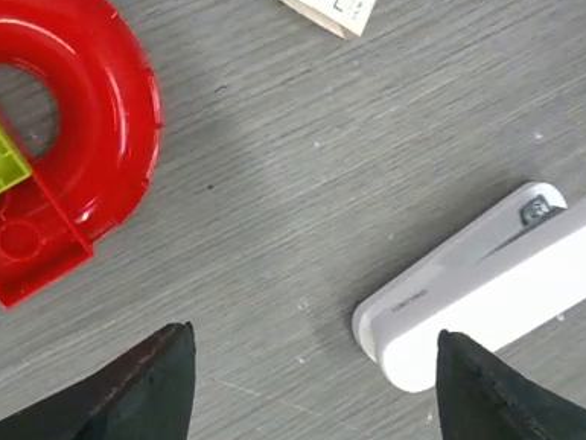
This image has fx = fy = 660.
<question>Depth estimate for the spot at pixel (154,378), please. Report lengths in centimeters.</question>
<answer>The depth is 11.3 cm.</answer>
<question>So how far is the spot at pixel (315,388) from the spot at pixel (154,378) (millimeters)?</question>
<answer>About 163 mm, straight-line.</answer>
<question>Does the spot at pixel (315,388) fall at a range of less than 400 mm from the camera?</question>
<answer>Yes.</answer>
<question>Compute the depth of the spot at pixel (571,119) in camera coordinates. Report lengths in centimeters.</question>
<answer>Close to 27.8 cm.</answer>
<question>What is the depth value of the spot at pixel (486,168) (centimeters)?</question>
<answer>Close to 27.0 cm.</answer>
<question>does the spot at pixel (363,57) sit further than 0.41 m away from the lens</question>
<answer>No.</answer>
